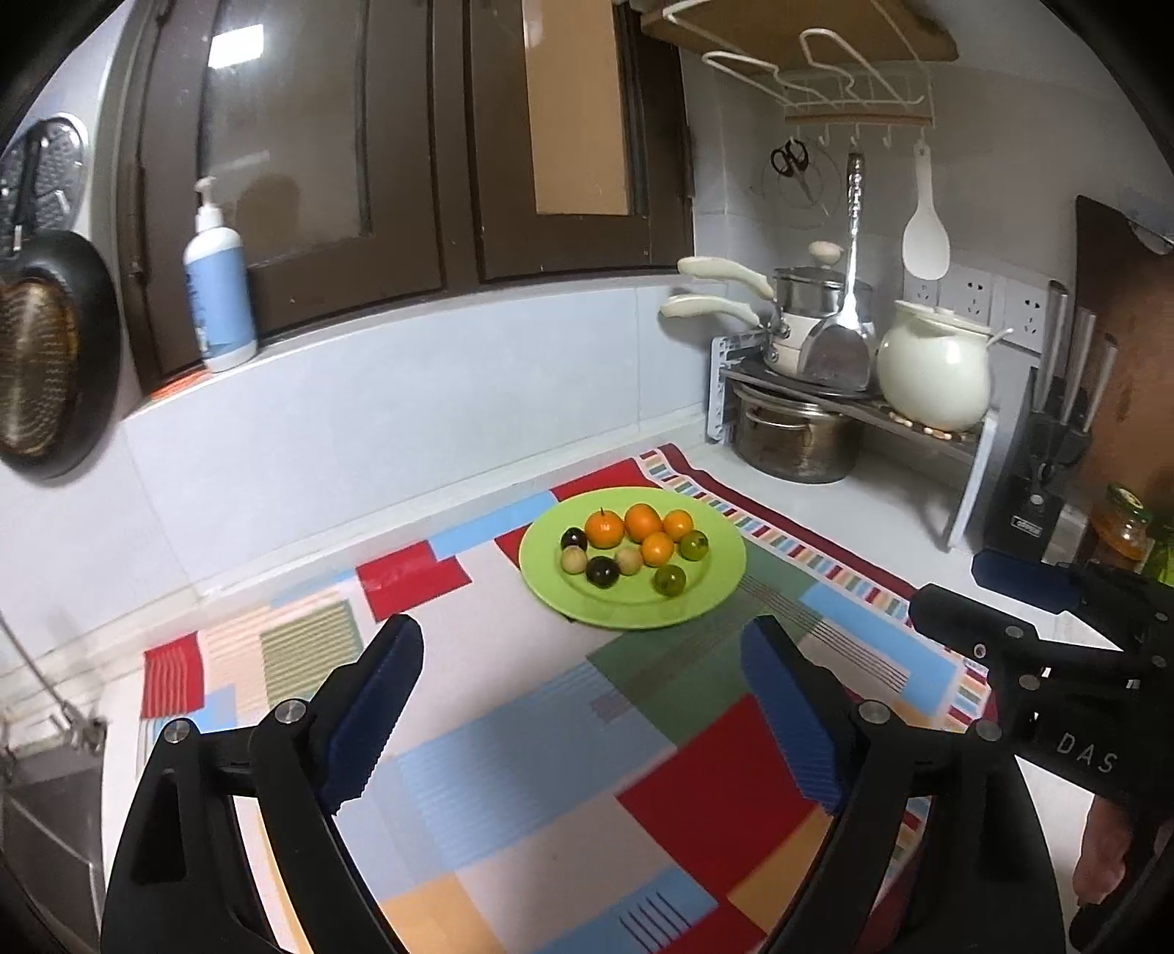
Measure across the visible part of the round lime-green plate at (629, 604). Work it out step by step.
Real span ≈ 21.9 cm
Edge pixels: (519, 558), (745, 558)
Span in the image = 745 - 519 = 226 px
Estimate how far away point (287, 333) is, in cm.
37.1
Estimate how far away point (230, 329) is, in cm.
29.3
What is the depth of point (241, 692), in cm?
29.7
